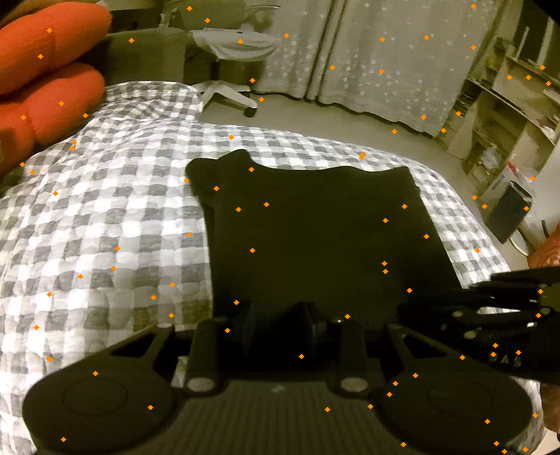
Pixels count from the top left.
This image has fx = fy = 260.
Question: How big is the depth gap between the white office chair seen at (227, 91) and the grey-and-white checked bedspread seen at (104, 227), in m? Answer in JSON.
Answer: {"result_m": 1.068}

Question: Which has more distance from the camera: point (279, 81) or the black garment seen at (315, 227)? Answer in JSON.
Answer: {"result": "point (279, 81)"}

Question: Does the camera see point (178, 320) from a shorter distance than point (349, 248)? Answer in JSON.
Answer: {"result": true}

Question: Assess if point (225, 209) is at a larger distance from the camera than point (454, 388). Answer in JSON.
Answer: {"result": true}

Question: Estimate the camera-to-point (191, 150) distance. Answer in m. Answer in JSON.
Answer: {"result_m": 0.282}

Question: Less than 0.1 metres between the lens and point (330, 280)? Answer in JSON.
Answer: {"result": false}

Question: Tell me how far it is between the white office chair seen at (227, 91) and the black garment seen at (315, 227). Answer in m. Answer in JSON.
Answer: {"result_m": 1.363}

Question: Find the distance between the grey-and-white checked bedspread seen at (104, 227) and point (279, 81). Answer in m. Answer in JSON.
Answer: {"result_m": 1.756}

